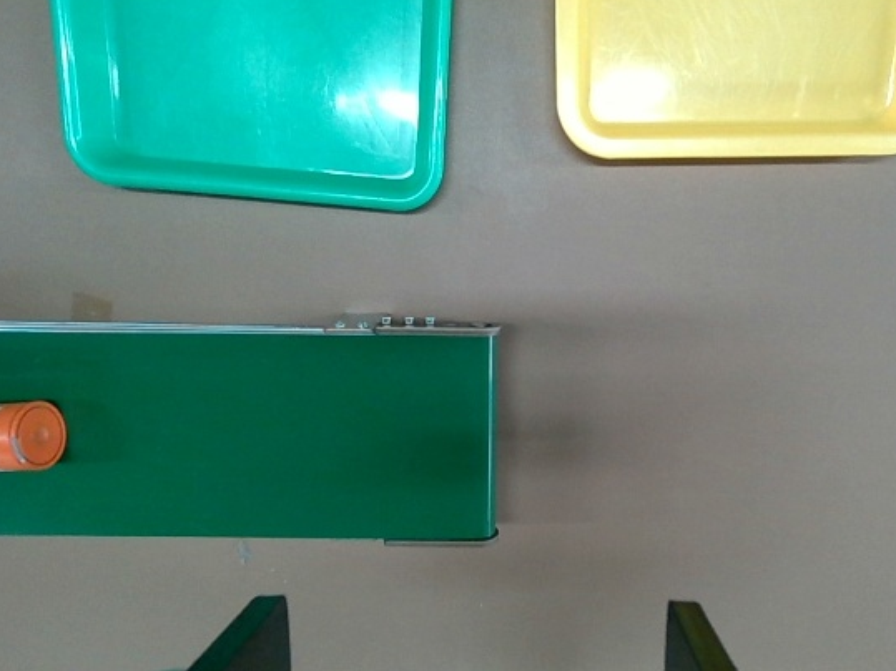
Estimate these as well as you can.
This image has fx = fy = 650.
Question: After spinning the image a full circle, would the yellow tray at pixel (675, 68) lie right or left of centre?
Answer: right

Question: Would lifting the yellow tray at pixel (675, 68) straight up in the picture leave it on the right side of the image?
Answer: yes

